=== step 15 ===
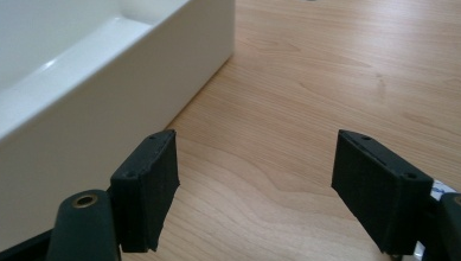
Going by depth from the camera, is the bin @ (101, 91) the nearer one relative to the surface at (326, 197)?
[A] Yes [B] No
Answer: A
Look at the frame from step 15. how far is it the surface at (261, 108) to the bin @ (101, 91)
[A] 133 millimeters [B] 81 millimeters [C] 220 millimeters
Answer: A
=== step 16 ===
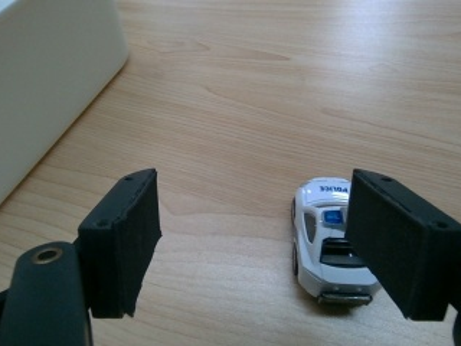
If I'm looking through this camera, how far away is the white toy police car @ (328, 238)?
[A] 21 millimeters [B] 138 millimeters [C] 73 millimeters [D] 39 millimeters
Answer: B
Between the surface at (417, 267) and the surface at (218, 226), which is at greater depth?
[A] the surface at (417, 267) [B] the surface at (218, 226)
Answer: B
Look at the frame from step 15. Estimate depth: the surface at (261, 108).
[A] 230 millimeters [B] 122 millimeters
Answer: A
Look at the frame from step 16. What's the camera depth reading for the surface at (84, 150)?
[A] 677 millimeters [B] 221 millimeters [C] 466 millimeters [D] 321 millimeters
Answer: B
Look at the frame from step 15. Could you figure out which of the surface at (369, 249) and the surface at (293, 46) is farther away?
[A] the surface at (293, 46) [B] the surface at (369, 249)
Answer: A
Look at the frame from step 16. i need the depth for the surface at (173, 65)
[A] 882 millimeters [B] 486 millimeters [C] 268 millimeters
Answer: C
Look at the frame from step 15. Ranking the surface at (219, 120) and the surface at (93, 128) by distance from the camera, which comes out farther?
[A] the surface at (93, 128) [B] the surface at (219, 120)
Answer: B
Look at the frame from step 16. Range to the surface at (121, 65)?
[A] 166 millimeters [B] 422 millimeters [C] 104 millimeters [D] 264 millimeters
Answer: D
